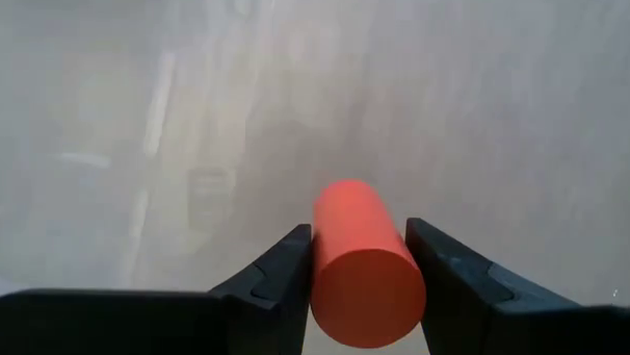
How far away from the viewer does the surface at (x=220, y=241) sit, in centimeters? 17.2
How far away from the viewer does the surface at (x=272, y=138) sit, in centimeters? 16.9
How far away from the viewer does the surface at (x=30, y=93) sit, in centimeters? 15.3
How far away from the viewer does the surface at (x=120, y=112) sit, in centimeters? 15.9
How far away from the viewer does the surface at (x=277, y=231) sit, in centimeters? 17.5
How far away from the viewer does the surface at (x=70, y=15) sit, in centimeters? 15.2
